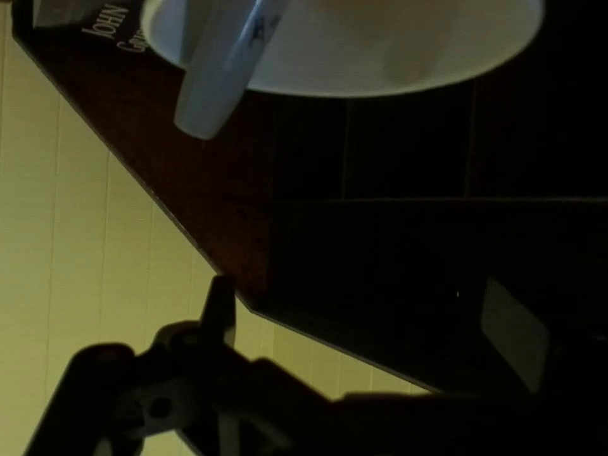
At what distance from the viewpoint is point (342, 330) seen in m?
0.368

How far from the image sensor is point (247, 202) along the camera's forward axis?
46.7 centimetres

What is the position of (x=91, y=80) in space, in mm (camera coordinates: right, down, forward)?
(-184, -128, 393)

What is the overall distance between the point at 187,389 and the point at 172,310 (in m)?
0.788

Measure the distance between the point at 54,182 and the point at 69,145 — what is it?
0.065 m

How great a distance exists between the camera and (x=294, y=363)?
90.1 centimetres

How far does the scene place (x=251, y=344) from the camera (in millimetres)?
911

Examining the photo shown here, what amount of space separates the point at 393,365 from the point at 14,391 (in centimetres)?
68.6

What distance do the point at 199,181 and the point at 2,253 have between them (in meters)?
0.455

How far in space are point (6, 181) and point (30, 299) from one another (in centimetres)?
19.1

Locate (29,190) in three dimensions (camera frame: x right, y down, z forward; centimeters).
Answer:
(-43.7, -6.0, 71.5)

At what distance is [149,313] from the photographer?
2.709 ft

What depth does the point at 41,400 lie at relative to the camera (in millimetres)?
740

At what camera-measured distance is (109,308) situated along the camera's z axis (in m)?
0.788

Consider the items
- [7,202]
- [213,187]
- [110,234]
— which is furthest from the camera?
[110,234]

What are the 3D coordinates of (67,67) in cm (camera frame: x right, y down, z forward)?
(-20.1, -13.7, 38.5)

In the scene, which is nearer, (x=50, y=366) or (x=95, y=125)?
(x=95, y=125)

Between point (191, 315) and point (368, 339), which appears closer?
point (368, 339)

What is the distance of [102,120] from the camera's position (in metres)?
0.404

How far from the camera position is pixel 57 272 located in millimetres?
742

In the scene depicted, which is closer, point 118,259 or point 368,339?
point 368,339

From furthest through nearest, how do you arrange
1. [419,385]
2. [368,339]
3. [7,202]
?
[7,202] → [368,339] → [419,385]

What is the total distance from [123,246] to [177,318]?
0.552 ft
